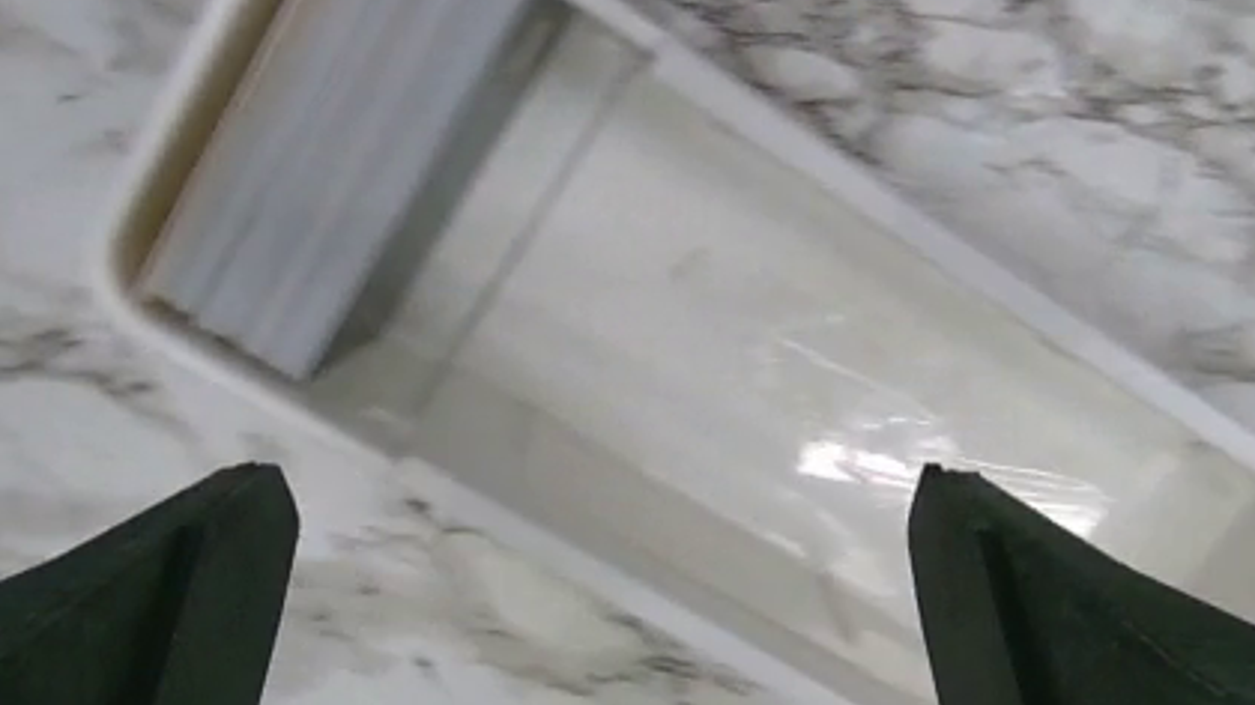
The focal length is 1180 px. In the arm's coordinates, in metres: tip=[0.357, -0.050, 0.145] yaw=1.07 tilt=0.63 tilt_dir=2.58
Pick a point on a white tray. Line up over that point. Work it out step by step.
White tray: at (679, 356)
Where the gripper would land: (600, 295)
Gap right in the picture ≈ 0.019 m
Gap up in the picture ≈ -0.016 m
Picture right, in the arm's axes = (cos(yaw), sin(yaw)) = (cos(1.07), sin(1.07)) = (0.480, 0.877)
Picture up, in the arm's axes = (-sin(yaw), cos(yaw)) = (-0.877, 0.480)
Move = gap right × picture right + gap up × picture up = 0.019 × (0.480, 0.877) + (-0.016) × (-0.877, 0.480) = (0.023, 0.009) m
Goal = tip + move = (0.357, -0.050) + (0.023, 0.009) = (0.380, -0.041) m
Length of the move = √(0.023² + 0.009²) = 0.025 m
Already lined up (within 0.02 m)? 0.025 ≥ 0.02, so no
